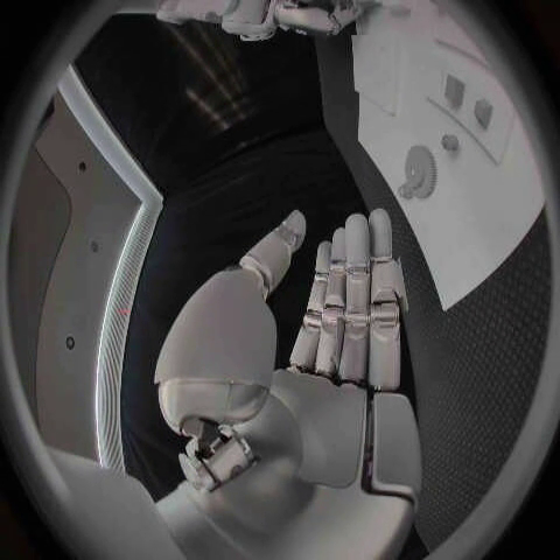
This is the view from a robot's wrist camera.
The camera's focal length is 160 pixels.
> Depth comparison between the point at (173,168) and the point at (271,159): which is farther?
The point at (173,168)
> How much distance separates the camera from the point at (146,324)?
Around 83.5cm
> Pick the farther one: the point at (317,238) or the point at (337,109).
The point at (317,238)
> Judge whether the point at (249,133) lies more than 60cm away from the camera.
Yes
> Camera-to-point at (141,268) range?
Around 109.0cm
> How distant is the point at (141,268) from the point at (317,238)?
Around 146.4cm
